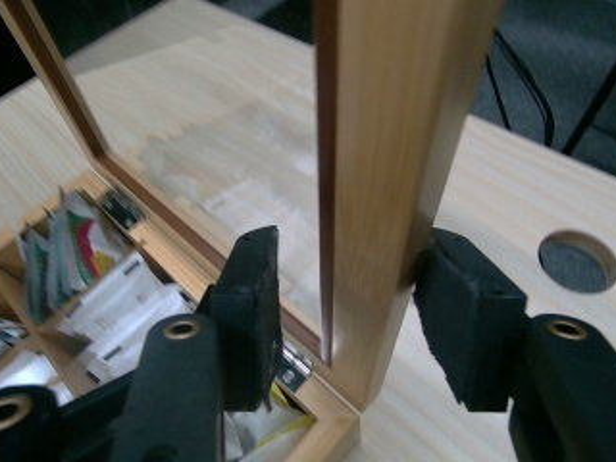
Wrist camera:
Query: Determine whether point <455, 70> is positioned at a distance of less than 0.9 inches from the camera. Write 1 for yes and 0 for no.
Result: 0
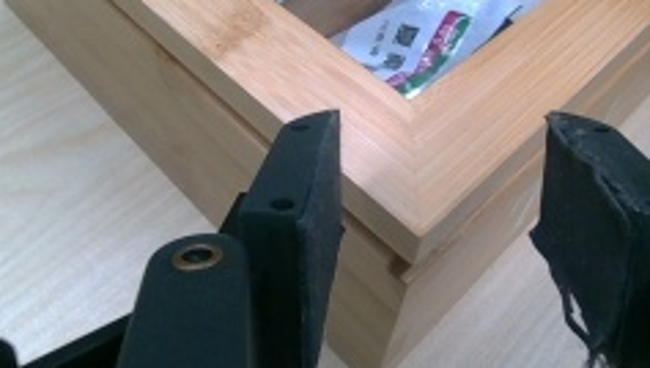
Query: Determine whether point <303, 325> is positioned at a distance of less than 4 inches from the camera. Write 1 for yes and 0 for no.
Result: 1
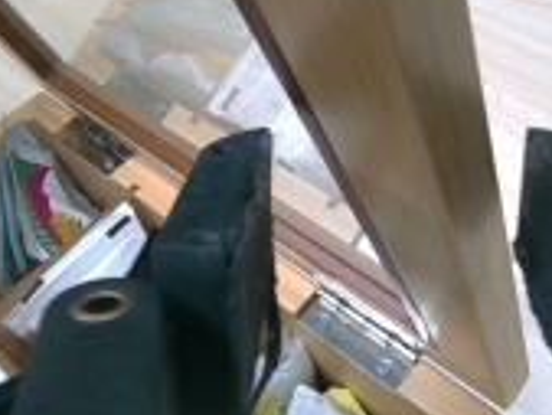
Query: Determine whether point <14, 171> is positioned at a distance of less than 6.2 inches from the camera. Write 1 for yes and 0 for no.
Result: 0
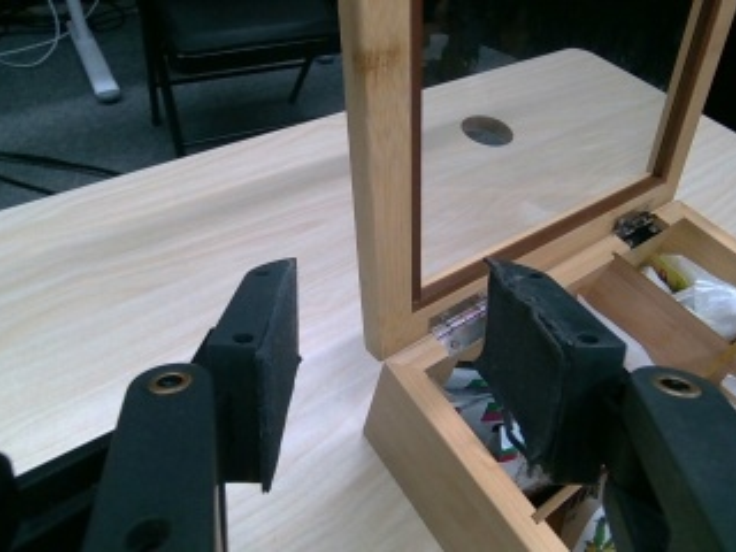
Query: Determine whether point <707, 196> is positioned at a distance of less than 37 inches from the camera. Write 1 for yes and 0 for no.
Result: 1
